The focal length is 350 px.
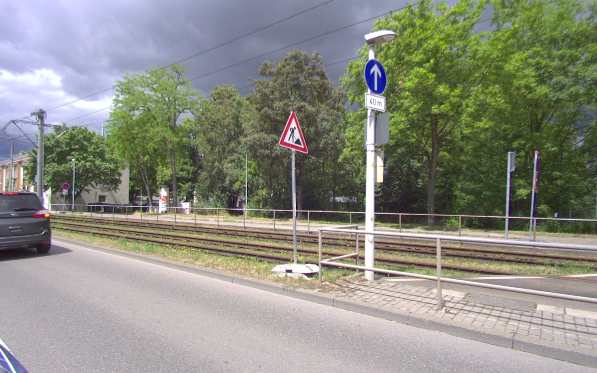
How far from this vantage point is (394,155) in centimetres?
2061

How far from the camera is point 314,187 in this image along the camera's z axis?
30.4 m

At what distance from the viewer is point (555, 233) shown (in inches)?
643

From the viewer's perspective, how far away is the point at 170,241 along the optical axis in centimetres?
1264

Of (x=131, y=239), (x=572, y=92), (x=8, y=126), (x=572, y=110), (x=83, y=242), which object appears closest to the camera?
(x=83, y=242)

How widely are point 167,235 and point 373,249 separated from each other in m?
9.07

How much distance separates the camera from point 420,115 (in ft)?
57.6

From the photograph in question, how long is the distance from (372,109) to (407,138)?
1620 centimetres

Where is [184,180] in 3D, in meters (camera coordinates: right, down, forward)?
(-15.80, -0.85, 47.01)

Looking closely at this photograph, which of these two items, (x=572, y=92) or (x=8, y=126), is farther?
(x=8, y=126)

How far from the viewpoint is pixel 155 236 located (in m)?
14.3

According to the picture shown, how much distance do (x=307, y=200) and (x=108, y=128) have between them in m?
19.9

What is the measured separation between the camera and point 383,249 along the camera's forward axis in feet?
34.7

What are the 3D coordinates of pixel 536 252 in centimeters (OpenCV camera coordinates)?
(698, 188, 1053)

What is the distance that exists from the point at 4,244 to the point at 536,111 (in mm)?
23578

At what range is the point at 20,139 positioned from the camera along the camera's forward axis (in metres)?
24.8

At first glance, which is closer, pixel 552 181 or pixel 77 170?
pixel 552 181

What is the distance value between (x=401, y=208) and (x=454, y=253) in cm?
2181

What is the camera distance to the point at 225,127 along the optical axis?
3917cm

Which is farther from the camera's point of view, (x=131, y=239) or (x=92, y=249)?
(x=131, y=239)

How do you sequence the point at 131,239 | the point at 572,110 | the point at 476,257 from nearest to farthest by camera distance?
the point at 476,257
the point at 131,239
the point at 572,110

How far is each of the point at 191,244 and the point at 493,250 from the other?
9433 millimetres

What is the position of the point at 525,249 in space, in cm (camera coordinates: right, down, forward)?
(677, 184, 1066)
